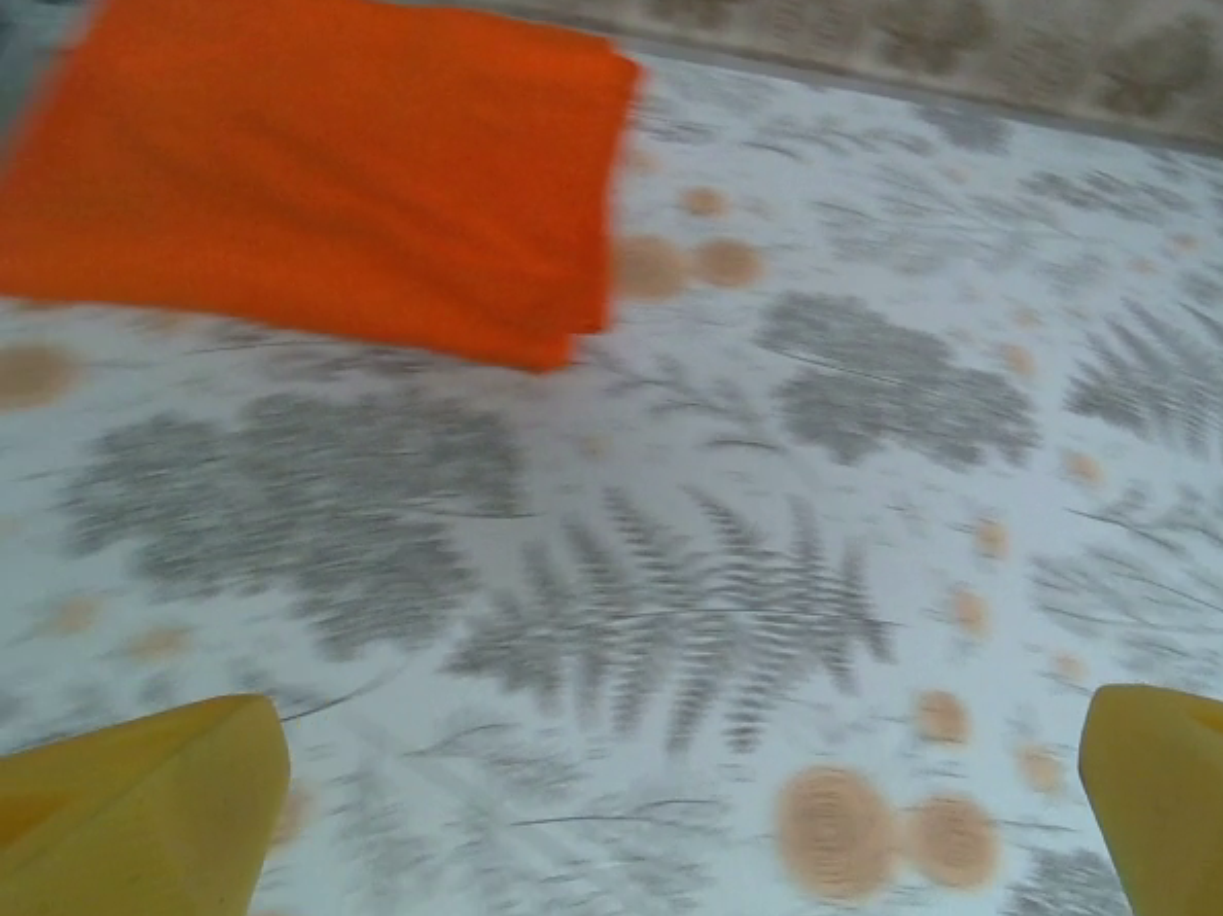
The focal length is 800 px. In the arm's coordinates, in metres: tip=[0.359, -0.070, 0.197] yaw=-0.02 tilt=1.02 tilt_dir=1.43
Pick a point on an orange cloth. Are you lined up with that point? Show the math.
Orange cloth: pixel (276, 149)
Going straight down, the gripper lands at: (573, 854)
Error right in the picture ≈ -0.140 m
Error up in the picture ≈ 0.261 m
Picture right, in the arm's axes = (cos(yaw), sin(yaw)) = (cos(-0.02), sin(-0.02)) = (1.000, -0.020)
Picture up, in the arm's axes = (-sin(yaw), cos(yaw)) = (0.020, 1.000)
Move = error right · picture right + error up · picture up = -0.140 · (1.000, -0.020) + 0.261 · (0.020, 1.000) = (-0.135, 0.264) m
Target = tip + move = (0.359, -0.070) + (-0.135, 0.264) = (0.224, 0.194) m
Length of the move = √((-0.135)² + 0.264²) = 0.297 m
Lined up (within 0.02 m)? 0.297 ≥ 0.02, so no
